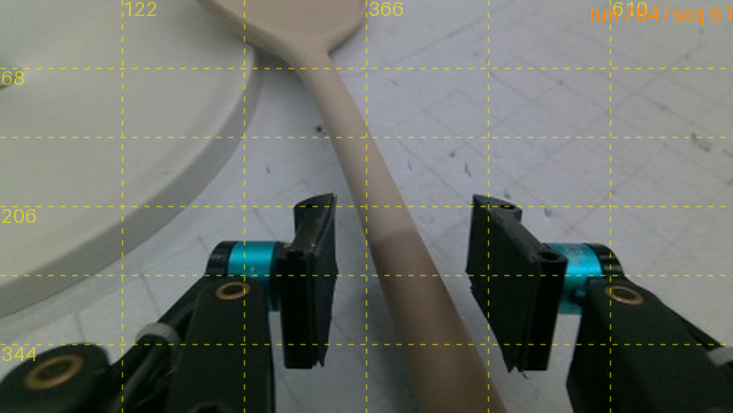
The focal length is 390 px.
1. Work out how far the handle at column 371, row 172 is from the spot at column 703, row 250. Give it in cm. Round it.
11
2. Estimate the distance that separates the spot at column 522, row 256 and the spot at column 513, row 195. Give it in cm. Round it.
7
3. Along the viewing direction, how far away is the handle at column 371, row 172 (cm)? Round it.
11
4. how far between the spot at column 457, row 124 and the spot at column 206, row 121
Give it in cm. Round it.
10
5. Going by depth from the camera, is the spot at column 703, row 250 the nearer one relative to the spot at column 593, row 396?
no
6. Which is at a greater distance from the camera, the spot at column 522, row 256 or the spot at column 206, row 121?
spot at column 206, row 121
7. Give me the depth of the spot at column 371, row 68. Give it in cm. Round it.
18
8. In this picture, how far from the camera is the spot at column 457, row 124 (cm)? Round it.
16
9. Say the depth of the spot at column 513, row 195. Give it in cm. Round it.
14
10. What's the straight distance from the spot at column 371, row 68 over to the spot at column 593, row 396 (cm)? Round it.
15
